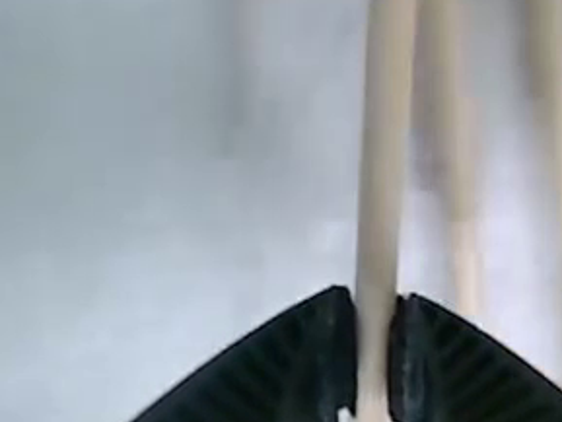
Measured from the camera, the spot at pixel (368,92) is fifteen centimetres away.
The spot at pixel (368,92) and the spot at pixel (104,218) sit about five centimetres from each other.
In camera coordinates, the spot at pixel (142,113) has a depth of fifteen centimetres.
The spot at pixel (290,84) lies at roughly fifteen centimetres from the camera.
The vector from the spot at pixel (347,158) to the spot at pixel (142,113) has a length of three centimetres.
